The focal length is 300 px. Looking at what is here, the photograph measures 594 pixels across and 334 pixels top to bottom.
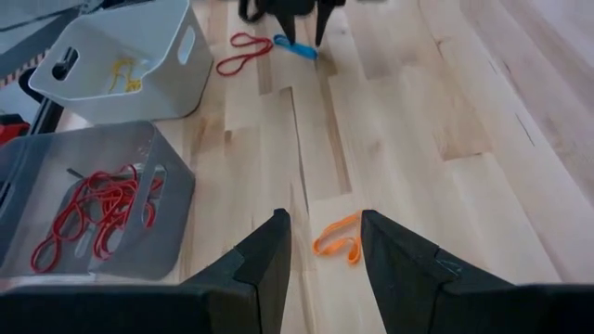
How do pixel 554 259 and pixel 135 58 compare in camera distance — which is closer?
pixel 554 259

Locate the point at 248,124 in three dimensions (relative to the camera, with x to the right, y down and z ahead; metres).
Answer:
(-0.061, -0.053, 0.356)

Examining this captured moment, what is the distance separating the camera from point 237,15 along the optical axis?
0.474 meters

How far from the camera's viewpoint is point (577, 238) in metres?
0.223

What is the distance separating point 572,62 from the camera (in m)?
0.295

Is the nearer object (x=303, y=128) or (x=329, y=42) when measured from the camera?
(x=303, y=128)

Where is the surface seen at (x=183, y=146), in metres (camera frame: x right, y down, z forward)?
(-0.141, -0.029, 0.364)

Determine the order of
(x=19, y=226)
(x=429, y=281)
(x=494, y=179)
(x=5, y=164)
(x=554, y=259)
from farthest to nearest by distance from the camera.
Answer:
(x=19, y=226) > (x=5, y=164) > (x=494, y=179) > (x=554, y=259) > (x=429, y=281)

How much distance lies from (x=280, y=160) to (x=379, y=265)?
0.789 ft

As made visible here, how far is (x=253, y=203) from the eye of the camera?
11.92 inches

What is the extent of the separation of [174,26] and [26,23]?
11.757 feet

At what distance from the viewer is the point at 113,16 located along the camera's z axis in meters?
0.413

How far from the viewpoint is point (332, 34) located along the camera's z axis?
39.9 cm

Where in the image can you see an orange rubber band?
[336, 243]

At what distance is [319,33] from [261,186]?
19.6cm

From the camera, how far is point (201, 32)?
1.304ft

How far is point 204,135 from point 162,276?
0.540 feet

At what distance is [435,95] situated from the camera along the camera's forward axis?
1.032ft
